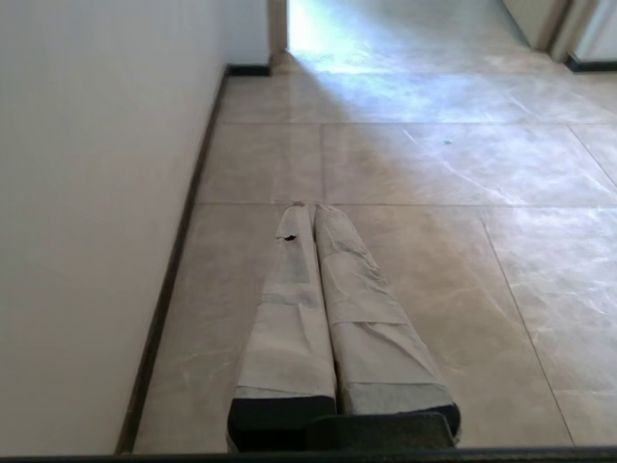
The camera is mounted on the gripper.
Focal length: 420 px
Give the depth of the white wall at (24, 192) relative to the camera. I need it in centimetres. 43.8
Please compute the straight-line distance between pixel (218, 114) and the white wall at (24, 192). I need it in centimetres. 113.2
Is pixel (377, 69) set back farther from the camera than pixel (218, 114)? Yes
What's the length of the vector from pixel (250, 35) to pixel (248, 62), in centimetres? 10.3
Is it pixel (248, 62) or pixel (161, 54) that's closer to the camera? pixel (161, 54)
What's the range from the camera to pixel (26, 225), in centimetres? 44.4
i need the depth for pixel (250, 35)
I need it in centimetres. 160.7
